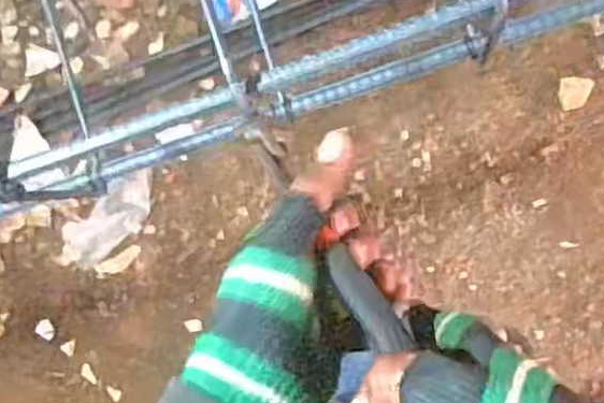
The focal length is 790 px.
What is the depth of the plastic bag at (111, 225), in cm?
140.1
